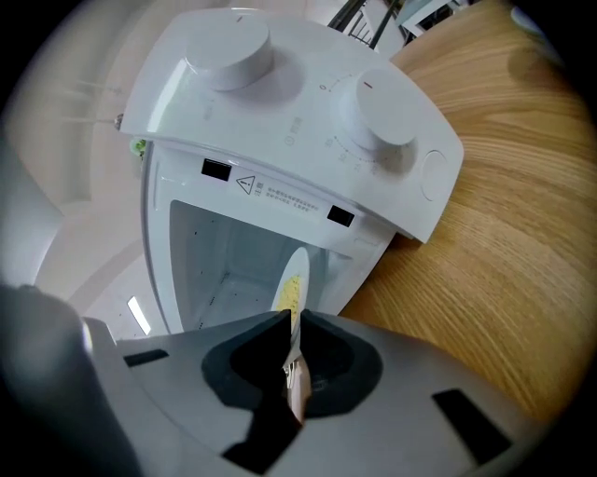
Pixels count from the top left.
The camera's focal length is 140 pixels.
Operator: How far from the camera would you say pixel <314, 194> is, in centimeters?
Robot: 9.7
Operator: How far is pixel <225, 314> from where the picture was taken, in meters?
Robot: 0.311
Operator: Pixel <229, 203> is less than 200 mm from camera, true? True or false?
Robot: True
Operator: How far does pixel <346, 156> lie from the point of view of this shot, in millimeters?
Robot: 65
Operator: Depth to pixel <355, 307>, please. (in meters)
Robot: 0.172
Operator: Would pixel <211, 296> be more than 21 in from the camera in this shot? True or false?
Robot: False
